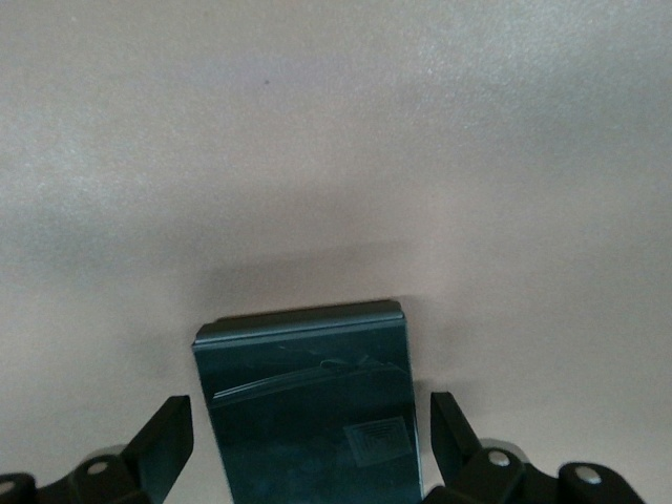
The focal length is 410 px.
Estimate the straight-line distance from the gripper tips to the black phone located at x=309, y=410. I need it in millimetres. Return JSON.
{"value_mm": 30}
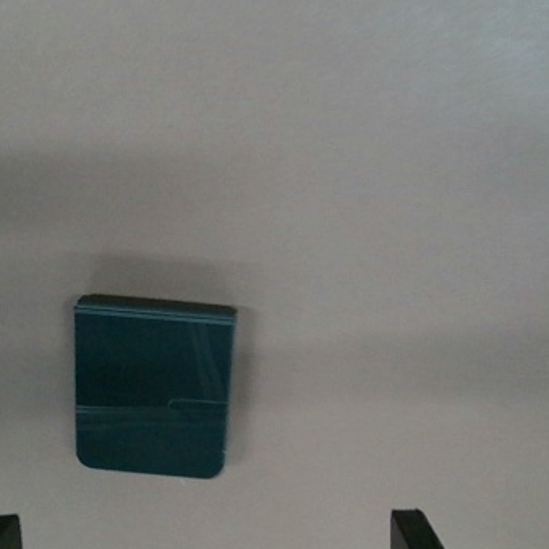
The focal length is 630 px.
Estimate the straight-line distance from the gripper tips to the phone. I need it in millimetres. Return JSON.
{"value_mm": 123}
